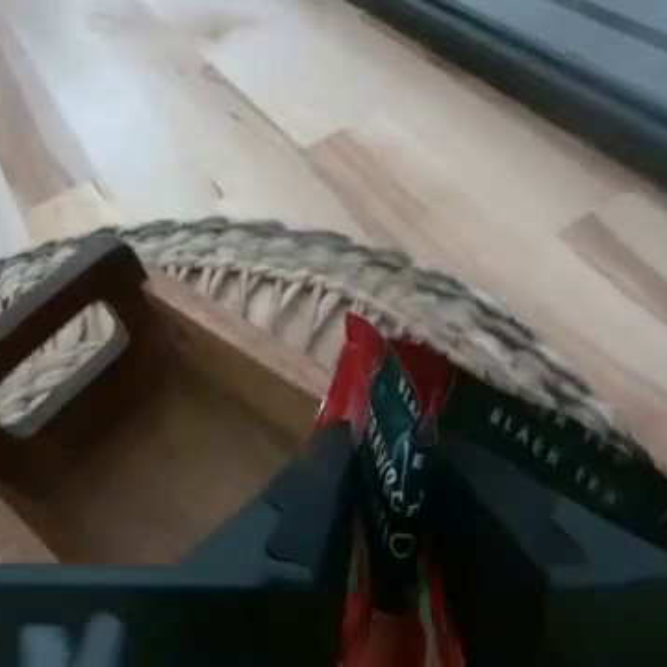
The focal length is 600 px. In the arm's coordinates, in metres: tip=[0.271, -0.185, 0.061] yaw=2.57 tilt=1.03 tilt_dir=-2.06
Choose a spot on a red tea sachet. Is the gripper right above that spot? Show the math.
Red tea sachet: pixel (388, 486)
Spot straight below the gripper: (401, 567)
Error right in the picture: about 0.000 m
Error up in the picture: about -0.017 m, after correcting for the viewing angle (in raw pixels, the point is above the landing spot)
Picture right, in the arm's axes = (cos(yaw), sin(yaw)) = (cos(2.57), sin(2.57)) = (-0.841, 0.541)
Picture up, in the arm's axes = (-sin(yaw), cos(yaw)) = (-0.541, -0.841)
Move = error right * picture right + error up * picture up = 0.000 * (-0.841, 0.541) + (-0.017) * (-0.541, -0.841) = (0.009, 0.014) m
Target = tip + move = (0.271, -0.185) + (0.009, 0.014) = (0.280, -0.171) m
Length of the move = sqrt(0.009^2 + 0.014^2) = 0.017 m
Lined up (within 0.02 m)? 0.017 < 0.02, so yes
